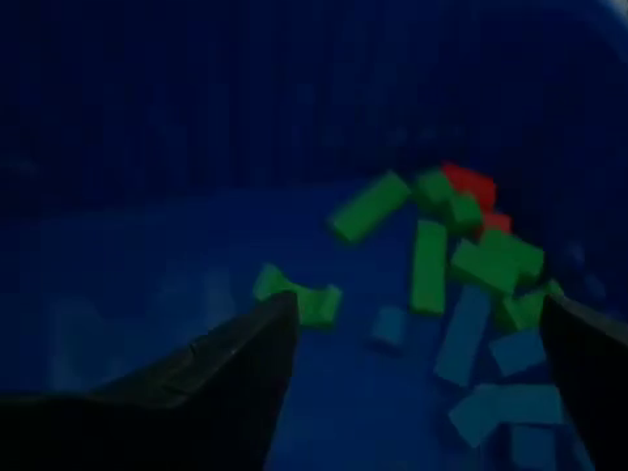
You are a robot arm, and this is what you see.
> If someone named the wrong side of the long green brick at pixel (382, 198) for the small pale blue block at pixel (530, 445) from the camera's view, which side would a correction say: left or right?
Right
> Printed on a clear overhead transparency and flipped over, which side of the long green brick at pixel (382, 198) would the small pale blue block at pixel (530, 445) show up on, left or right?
Left
